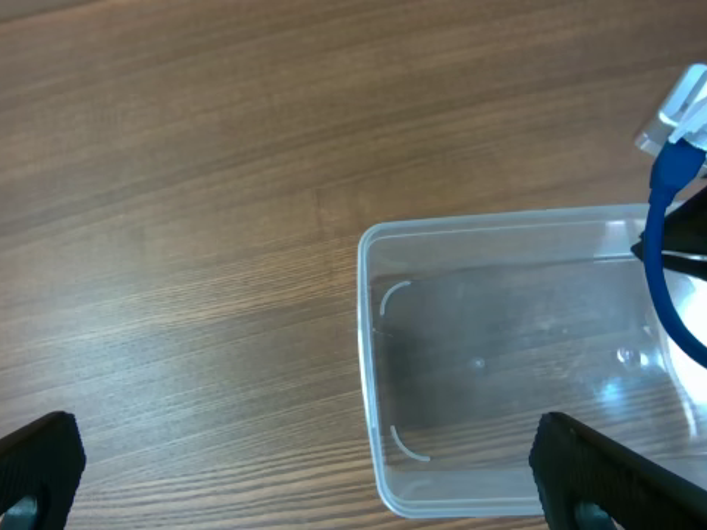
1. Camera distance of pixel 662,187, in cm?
25.0 cm
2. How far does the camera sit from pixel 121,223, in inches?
17.0 in
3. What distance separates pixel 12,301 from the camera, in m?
0.410 m
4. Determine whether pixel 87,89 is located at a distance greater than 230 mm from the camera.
yep
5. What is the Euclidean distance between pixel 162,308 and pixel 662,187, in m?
0.368 m
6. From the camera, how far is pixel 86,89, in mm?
474 mm
